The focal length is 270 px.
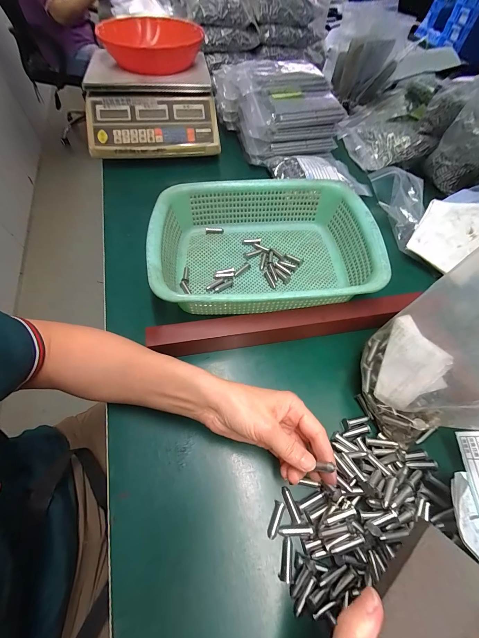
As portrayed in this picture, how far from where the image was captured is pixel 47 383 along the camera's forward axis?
0.29 meters

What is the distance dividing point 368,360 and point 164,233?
1.011 ft

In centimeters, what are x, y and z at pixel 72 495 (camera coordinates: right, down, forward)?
(-22.5, 23.8, 36.0)

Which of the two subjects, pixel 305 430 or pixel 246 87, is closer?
pixel 305 430

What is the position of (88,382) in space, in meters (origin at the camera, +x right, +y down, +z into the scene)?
(-0.155, 0.065, 0.274)

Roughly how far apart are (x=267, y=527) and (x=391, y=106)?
860 mm

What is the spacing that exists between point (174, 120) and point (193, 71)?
0.11m

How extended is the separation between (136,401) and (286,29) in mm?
975

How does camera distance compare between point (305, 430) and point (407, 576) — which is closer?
point (407, 576)

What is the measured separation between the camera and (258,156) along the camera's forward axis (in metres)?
0.56

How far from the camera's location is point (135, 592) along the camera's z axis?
22.1cm

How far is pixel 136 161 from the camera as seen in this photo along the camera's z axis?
0.54 metres

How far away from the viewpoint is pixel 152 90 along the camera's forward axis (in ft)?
1.69

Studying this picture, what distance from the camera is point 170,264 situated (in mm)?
377

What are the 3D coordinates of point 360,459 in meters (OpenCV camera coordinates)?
(0.122, 0.141, 0.270)

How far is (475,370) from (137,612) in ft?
1.05

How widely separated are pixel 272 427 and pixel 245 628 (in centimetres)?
15.6

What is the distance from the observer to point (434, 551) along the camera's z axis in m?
0.17

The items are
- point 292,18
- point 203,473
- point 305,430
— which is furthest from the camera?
point 292,18

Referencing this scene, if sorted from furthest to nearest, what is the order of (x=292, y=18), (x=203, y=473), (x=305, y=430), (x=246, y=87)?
(x=292, y=18) > (x=246, y=87) > (x=203, y=473) > (x=305, y=430)

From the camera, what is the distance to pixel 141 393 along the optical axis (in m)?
0.27

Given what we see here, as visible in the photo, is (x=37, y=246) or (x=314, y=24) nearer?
(x=314, y=24)

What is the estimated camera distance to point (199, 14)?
64.9 centimetres
